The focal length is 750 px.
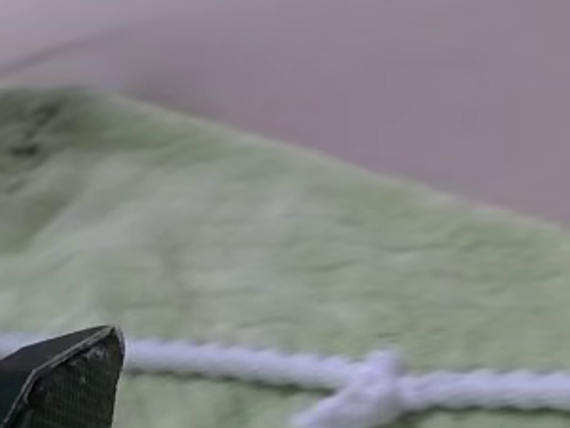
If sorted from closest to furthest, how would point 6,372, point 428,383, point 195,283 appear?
point 6,372 → point 428,383 → point 195,283

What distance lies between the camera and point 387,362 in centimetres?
20.5

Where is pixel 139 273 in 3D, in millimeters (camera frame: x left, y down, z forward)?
(53, 22, 275)

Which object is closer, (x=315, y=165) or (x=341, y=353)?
(x=341, y=353)

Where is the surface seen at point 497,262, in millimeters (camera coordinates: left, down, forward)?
(-69, 16, 238)

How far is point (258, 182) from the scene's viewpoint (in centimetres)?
30.8

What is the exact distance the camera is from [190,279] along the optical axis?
0.871 ft

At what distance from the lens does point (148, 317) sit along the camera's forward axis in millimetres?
252

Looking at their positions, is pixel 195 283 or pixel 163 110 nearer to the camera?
pixel 195 283

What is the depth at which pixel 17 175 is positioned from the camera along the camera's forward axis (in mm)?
348

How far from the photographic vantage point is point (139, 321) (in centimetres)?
25.2

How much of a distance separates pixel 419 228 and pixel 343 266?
0.03 meters

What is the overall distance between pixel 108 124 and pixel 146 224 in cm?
7.5

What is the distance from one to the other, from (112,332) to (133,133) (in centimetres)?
26.1

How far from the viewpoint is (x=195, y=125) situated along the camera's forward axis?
1.155ft

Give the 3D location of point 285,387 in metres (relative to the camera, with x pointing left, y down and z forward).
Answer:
(0.000, 0.051, 0.214)

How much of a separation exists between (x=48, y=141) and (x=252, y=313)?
0.537 feet

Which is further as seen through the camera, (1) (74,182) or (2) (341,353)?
(1) (74,182)

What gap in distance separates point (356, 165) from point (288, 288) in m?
0.07

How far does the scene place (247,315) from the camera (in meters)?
0.24

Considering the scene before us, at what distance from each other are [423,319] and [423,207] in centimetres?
5.8

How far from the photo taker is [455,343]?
0.21 m

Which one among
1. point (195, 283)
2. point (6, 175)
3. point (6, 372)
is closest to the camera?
point (6, 372)
